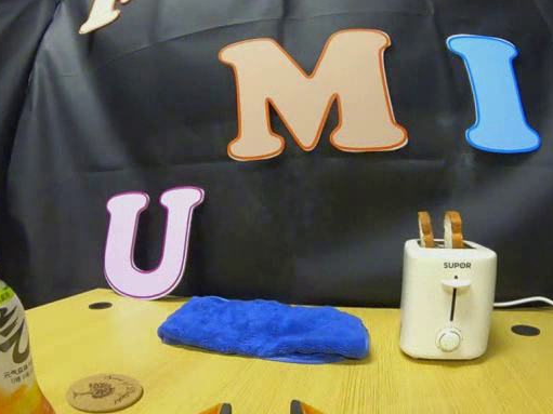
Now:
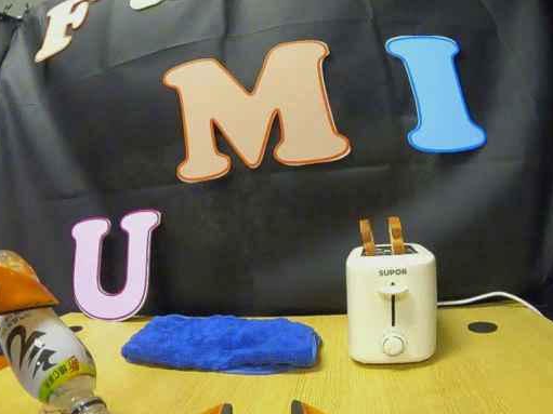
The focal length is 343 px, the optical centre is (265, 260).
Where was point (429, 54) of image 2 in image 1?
[488, 55]
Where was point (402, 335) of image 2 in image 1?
[459, 331]
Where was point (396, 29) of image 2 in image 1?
[457, 27]
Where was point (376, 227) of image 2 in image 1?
[434, 220]
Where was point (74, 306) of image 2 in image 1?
[103, 282]
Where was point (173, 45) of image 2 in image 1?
[228, 24]
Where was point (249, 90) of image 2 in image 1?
[308, 72]
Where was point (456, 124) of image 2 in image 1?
[512, 126]
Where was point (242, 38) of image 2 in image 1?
[302, 21]
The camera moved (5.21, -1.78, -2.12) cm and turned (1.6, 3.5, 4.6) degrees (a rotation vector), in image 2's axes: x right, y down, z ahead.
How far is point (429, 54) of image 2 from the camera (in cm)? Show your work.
Match in image 1: (488, 55)
Lens distortion: too large to triangulate
Depth by eye ≈ 54.6 cm
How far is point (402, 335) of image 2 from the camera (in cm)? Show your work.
Match in image 1: (459, 331)
Lens distortion: too large to triangulate
Depth by eye ≈ 41.7 cm
